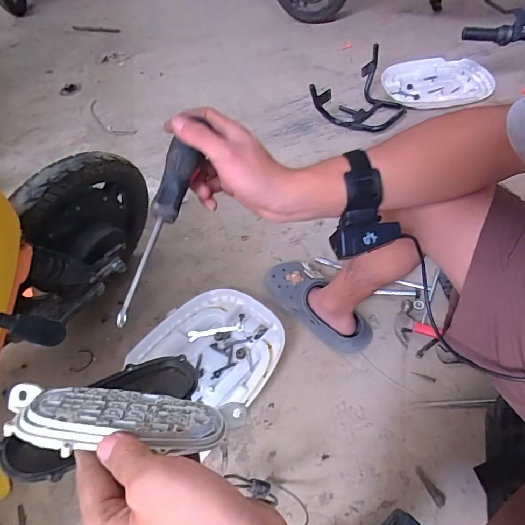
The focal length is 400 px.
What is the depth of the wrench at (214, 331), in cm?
84.7
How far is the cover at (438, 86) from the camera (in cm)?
140.5
